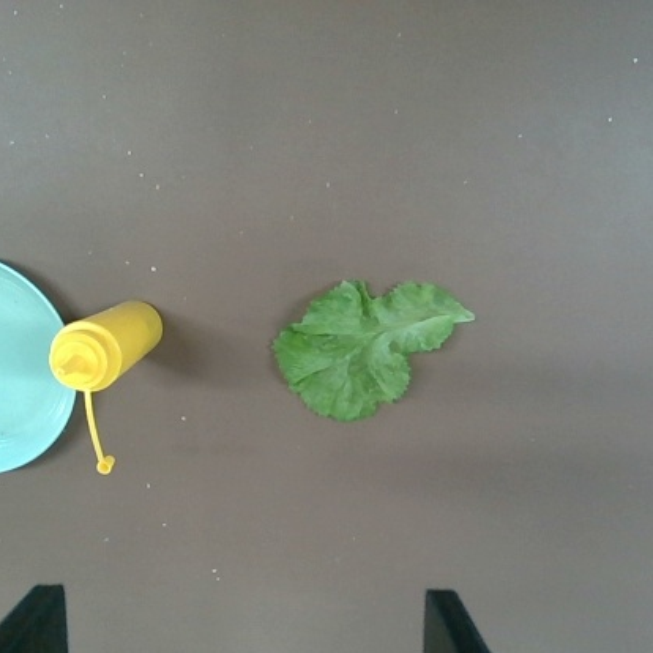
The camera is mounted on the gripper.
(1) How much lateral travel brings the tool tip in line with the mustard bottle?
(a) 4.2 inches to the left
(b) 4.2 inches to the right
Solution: a
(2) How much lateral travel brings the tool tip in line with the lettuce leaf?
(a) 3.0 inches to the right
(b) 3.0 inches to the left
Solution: a
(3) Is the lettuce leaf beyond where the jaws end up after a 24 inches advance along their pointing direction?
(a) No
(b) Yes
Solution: a
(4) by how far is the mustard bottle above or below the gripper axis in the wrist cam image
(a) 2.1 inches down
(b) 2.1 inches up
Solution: b
